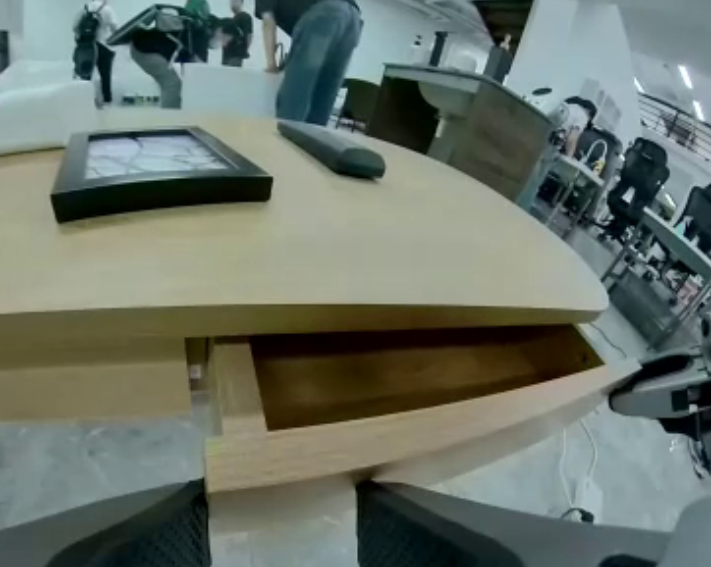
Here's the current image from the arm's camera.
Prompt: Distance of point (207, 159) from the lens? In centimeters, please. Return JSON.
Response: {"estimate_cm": 16.6}

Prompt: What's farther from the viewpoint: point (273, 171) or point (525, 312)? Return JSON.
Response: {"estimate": "point (273, 171)"}

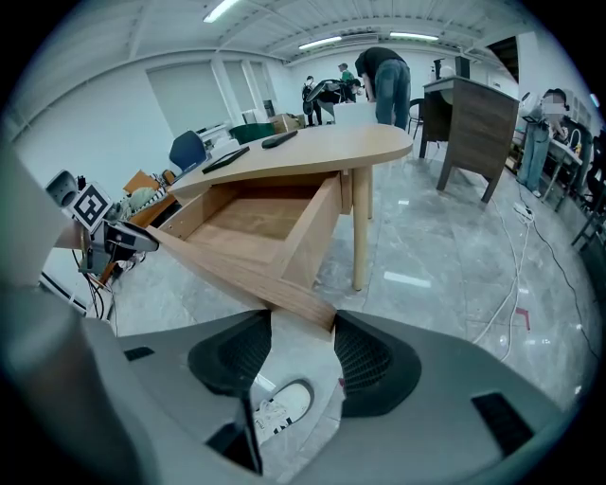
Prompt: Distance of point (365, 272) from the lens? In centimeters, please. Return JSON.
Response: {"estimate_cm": 52.0}

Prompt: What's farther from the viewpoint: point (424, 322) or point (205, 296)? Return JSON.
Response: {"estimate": "point (205, 296)"}

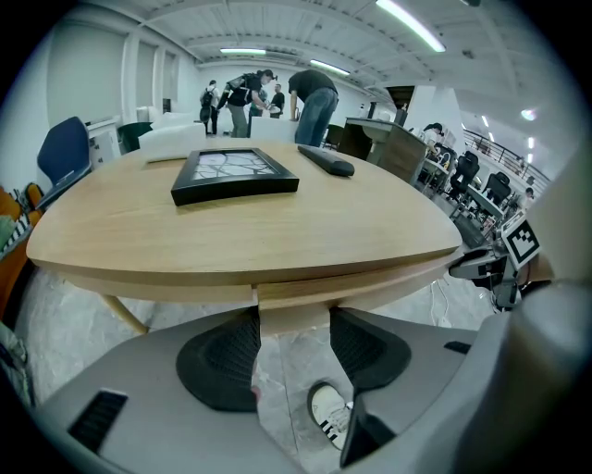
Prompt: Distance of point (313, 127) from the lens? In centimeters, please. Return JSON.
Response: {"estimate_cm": 142.2}

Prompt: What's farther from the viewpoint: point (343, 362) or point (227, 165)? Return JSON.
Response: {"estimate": "point (227, 165)"}

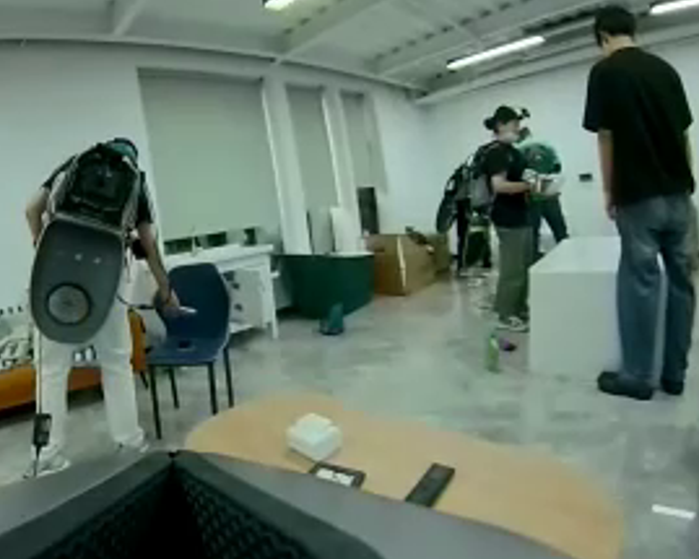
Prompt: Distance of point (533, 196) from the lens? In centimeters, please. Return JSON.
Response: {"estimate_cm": 296.2}

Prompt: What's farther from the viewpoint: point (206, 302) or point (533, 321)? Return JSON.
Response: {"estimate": "point (533, 321)"}

